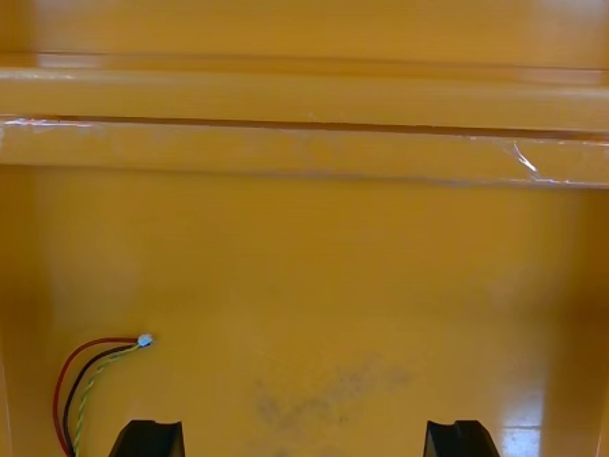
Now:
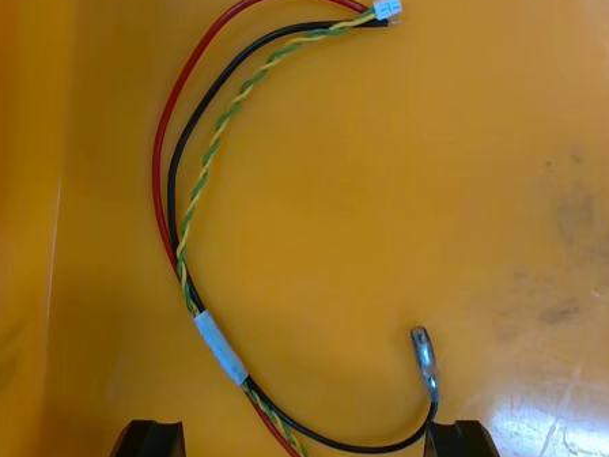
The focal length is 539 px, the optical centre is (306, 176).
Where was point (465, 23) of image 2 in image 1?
[185, 337]
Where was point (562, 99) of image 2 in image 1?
[241, 361]
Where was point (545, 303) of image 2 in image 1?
[268, 453]
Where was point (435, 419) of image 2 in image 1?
out of view
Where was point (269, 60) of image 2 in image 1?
[98, 369]
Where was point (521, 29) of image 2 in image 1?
[211, 335]
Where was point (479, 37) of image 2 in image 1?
[193, 342]
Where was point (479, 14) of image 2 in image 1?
[190, 332]
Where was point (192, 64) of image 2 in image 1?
[62, 376]
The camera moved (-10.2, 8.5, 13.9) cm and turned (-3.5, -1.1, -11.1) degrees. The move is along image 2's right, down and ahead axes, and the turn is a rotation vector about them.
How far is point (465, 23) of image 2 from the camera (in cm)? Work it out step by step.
In image 1: (185, 337)
Lens distortion: small
Without the rotation = (185, 337) rotated by (3.5, 1.1, 11.1) degrees = (172, 277)
Disparity in x = 172 - 465 = -293 px
Pixels from centre = 172 - 306 = -134 px
Depth = (focal length * move right - pixels from centre * move ahead) / disparity = (539 * (-10.2) - (-134) * 13.9) / (-293) = (-5497.8 - (-1862.6)) / (-293) = -3635.2 / (-293) = 12.4 cm
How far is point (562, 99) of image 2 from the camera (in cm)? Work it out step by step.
In image 1: (241, 361)
Lens distortion: small
Without the rotation = (241, 361) rotated by (3.5, 1.1, 11.1) degrees = (222, 310)
Disparity in x = 222 - 562 = -340 px
Pixels from centre = 222 - 306 = -84 px
Depth = (focal length * move right - pixels from centre * move ahead) / disparity = (539 * (-10.2) - (-84) * 13.9) / (-340) = (-5497.8 - (-1167.6)) / (-340) = -4330.2 / (-340) = 12.7 cm
